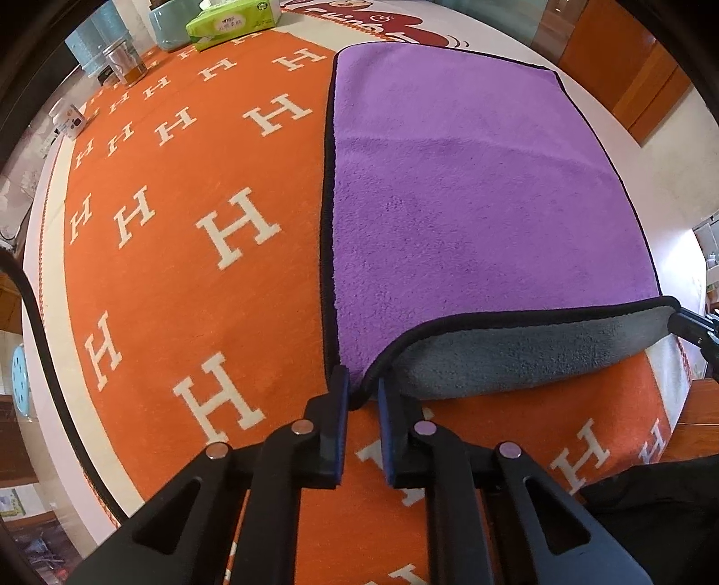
**Question:** Find the distance between the spot at <352, 511> and the camera. Measure in meters. Format: JSON
**Answer:** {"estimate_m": 0.121}

**Question:** Give the depth of the spot at <133, 392> relative to the camera. Measure in meters. Format: JSON
**Answer:** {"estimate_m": 0.137}

**Question:** Who is nearer to the camera, the spot at <475, 428> or the spot at <311, 209>? Format: JSON
**Answer:** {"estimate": "spot at <475, 428>"}

**Question:** Looking at this photo, what's the depth of the spot at <295, 300>, in meters? Format: JSON
**Answer:** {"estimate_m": 0.147}

**Question:** How far off is the spot at <544, 140> from whoever took this picture, in meters? Format: JSON
**Answer:** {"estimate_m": 0.167}

**Question:** Could you work out the distance between the spot at <295, 300> and the spot at <133, 392>, in meters? Format: JSON
**Answer:** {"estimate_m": 0.137}

**Question:** For this image, determine the depth of the spot at <521, 217>. Measure in meters. Format: JSON
**Answer:** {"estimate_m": 0.149}

